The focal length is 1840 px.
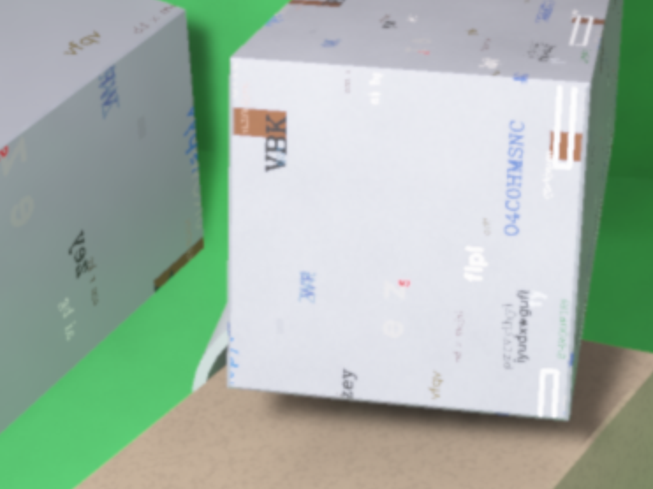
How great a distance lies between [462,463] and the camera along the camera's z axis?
37.6 cm

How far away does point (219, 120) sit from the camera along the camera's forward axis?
0.637 m

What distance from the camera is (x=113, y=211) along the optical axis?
550 mm

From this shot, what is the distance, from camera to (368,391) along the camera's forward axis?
349mm

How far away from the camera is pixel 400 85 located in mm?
329
